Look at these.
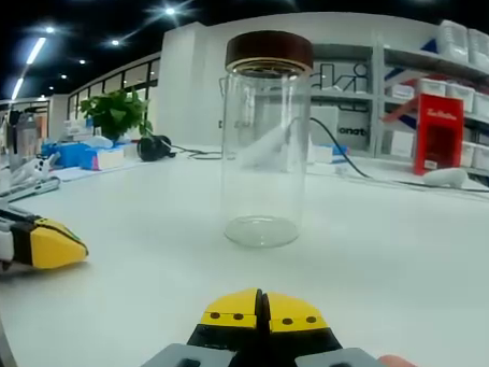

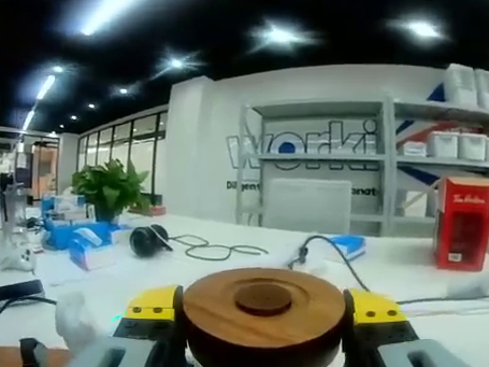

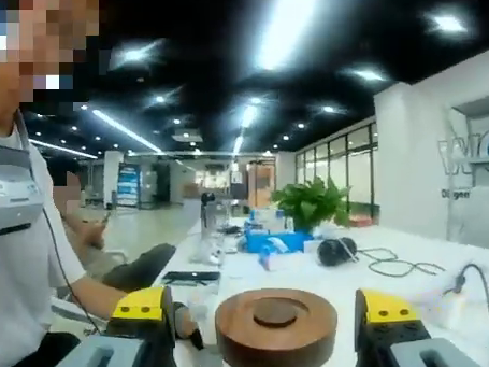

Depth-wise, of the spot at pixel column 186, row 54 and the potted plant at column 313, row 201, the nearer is the potted plant at column 313, row 201.
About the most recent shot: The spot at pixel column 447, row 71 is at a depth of 1759 millimetres.
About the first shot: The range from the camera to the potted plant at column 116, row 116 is 746 millimetres.
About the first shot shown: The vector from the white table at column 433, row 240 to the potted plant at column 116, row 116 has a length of 952 millimetres.
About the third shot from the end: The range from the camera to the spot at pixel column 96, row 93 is 4747 millimetres.
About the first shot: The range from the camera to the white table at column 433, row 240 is 171 millimetres.
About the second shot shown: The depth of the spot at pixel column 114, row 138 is 5021 millimetres.
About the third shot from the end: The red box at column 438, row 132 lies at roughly 489 millimetres from the camera.
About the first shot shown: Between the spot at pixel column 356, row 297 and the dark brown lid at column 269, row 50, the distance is 183 millimetres.
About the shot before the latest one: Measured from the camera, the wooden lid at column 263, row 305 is 86 millimetres away.
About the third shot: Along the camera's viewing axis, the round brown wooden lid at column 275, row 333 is 104 millimetres out.
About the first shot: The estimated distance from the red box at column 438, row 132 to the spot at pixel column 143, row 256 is 771 millimetres.
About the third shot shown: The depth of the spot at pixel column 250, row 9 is 1798 millimetres.
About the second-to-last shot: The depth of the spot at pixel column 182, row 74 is 3198 millimetres.
